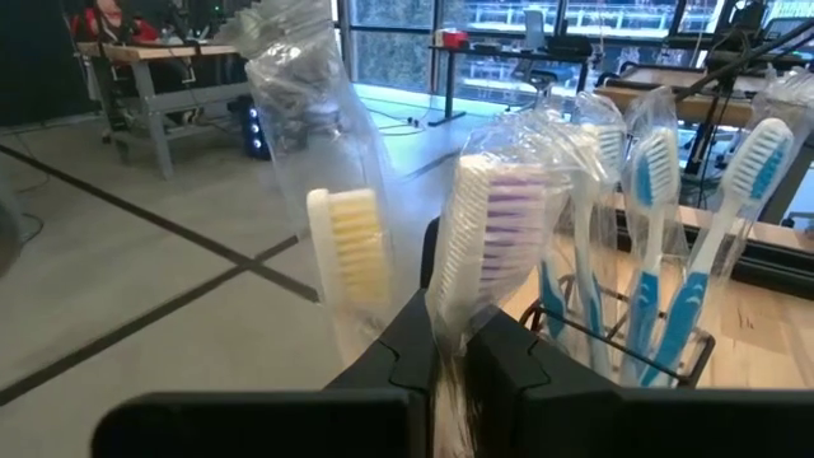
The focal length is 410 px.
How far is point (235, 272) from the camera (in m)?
1.89
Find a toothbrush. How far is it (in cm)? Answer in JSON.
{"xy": [751, 176], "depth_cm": 15.1}
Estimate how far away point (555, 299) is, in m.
0.19
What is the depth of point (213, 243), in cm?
211.5
